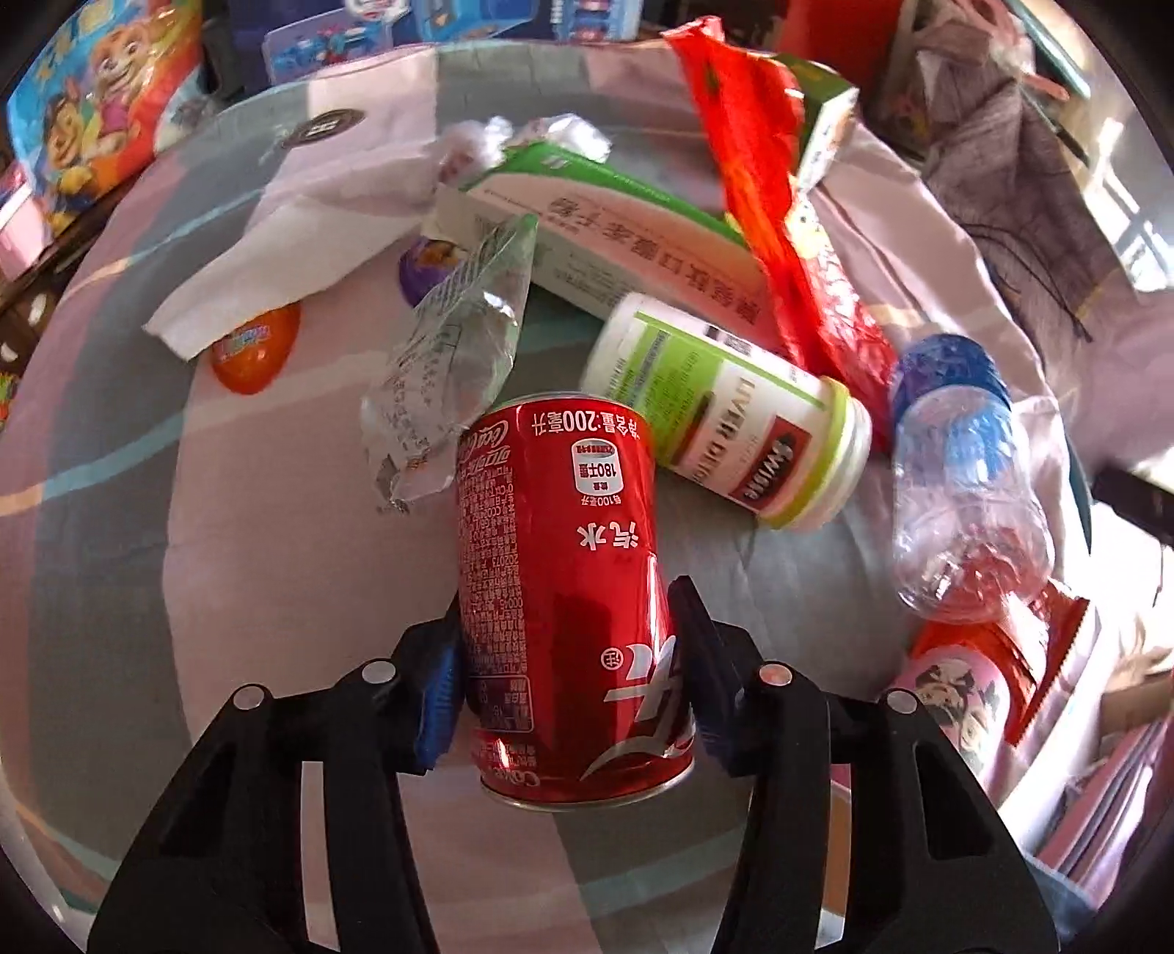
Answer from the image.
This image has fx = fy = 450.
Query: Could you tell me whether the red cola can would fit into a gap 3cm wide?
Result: No.
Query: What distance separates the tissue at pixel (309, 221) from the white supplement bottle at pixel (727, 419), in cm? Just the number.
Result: 26.3
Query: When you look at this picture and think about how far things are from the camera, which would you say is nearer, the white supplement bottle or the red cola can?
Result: red cola can
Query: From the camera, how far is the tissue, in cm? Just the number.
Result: 20.8
